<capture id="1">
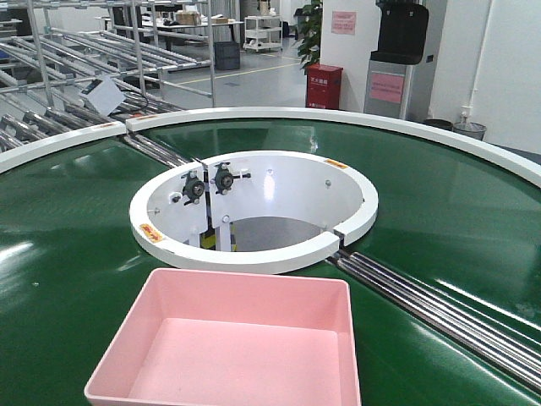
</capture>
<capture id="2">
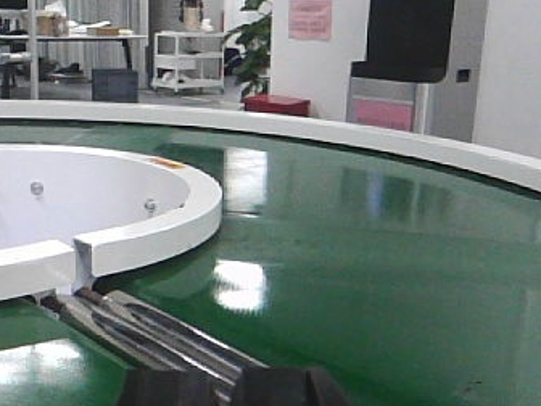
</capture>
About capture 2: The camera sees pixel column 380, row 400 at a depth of 0.541 m.
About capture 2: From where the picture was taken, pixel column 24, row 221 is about 1.125 m away.
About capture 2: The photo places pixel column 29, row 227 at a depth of 1.127 m.
